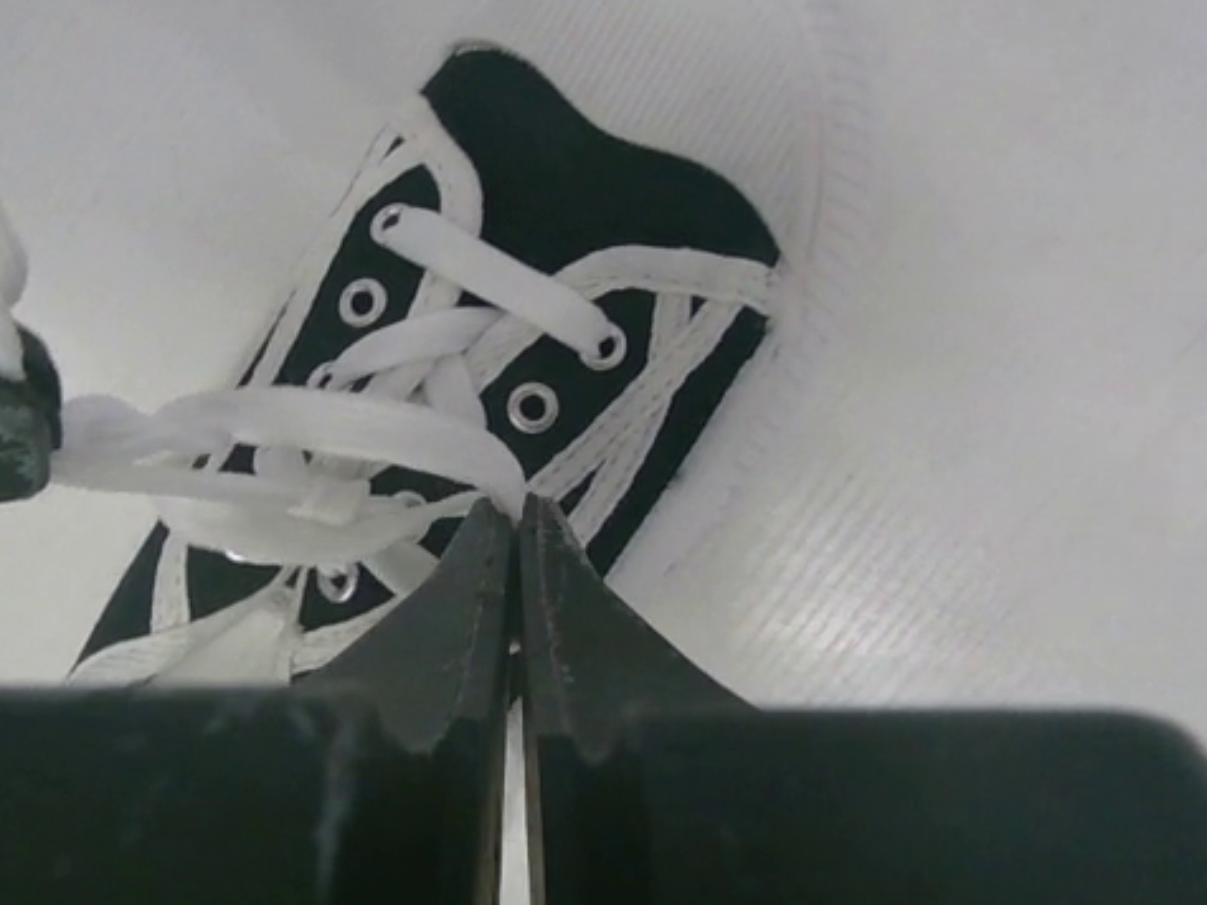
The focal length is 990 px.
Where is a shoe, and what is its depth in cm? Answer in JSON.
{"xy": [554, 302], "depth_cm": 17.1}
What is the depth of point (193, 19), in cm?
23.1
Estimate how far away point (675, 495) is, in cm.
18.4
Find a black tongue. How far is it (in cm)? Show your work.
Location: (569, 191)
Endpoints: (545, 269), (621, 140)
Span in the image = √((621 - 545)² + (269 - 140)²) = 150 px
Real span ≈ 2.8 cm
Depth = focal length × real span / span in the image = 990 × 2.8 / 150 = 18.5 cm
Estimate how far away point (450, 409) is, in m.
0.167
